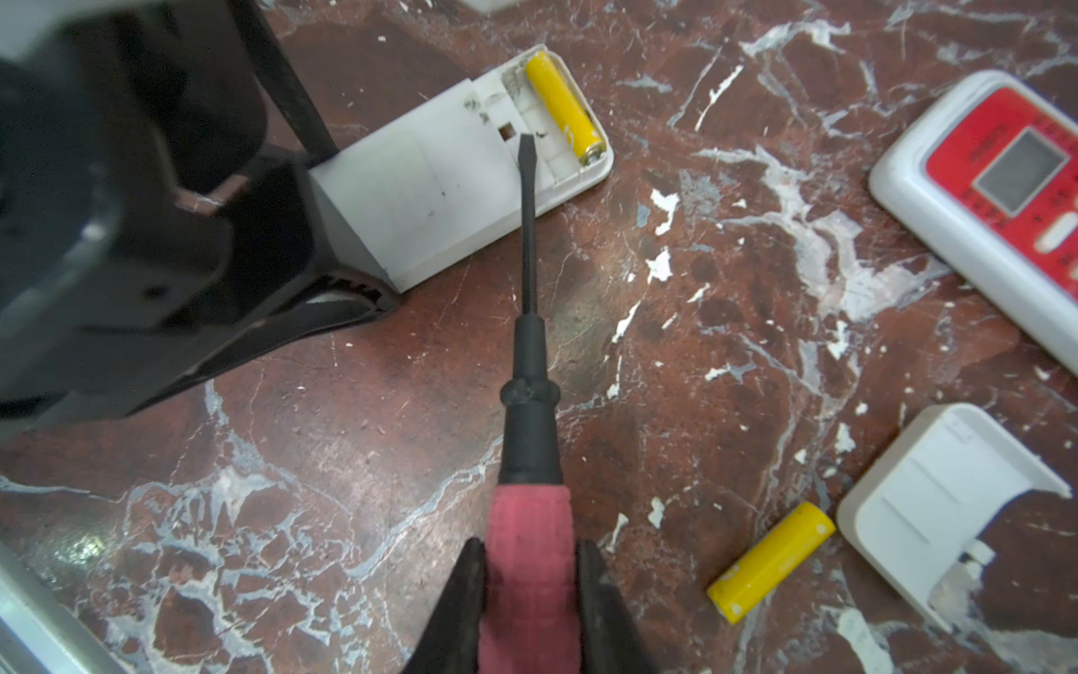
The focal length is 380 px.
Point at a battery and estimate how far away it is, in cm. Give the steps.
Pixel: (566, 110)
Edge pixels: (533, 56), (596, 158)
Size in the image = √((596 - 533)² + (158 - 56)²) = 120 px
Physical size ≈ 4.5 cm
Depth = focal length × physical size / size in the image = 380 × 4.5 / 120 = 14.2 cm
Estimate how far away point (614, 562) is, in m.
0.129
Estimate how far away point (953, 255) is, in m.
0.128
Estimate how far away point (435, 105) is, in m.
0.139
